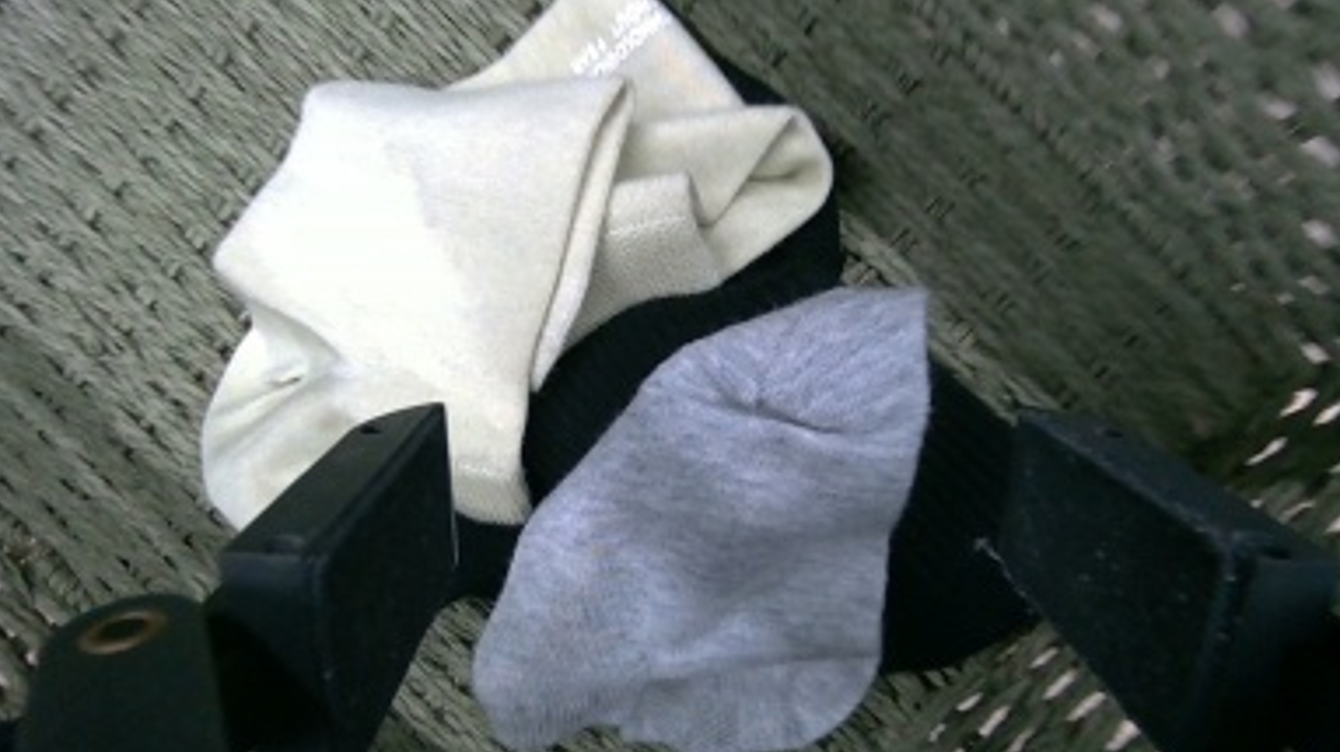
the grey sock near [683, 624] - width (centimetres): 5.9
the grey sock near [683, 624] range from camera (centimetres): 14.0
